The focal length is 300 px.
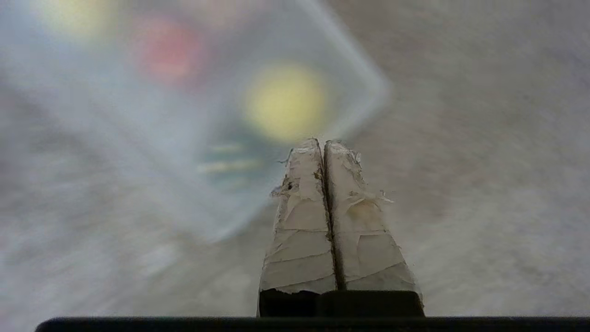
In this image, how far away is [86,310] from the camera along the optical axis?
387mm

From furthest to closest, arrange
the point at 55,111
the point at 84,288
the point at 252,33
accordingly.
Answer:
1. the point at 84,288
2. the point at 55,111
3. the point at 252,33

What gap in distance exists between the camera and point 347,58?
0.947 feet

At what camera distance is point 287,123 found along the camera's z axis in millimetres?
306

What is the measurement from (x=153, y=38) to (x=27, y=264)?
0.328 m

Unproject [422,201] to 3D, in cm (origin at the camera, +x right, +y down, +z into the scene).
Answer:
(14.2, 3.7, 33.6)

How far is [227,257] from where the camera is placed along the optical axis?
35.9 cm

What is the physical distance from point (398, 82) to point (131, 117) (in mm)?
275

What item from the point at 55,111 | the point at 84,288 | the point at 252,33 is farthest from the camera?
the point at 84,288

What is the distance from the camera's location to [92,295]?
382mm

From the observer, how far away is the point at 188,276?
0.369 meters

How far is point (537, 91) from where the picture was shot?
299 millimetres

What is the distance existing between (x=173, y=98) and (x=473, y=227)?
1.180ft

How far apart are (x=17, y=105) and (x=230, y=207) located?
24.4 cm

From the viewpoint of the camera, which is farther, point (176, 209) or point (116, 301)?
point (116, 301)

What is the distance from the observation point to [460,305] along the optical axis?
0.378 m

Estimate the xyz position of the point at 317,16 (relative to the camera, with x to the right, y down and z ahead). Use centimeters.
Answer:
(1.9, -14.0, 27.4)

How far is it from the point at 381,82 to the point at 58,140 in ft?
1.141

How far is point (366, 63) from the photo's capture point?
291mm

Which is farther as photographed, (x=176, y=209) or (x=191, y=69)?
(x=176, y=209)

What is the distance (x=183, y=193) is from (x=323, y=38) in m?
0.221

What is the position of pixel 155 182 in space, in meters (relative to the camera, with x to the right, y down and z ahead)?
(-0.156, 0.015, 0.332)

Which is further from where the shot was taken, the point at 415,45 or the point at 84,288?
the point at 84,288
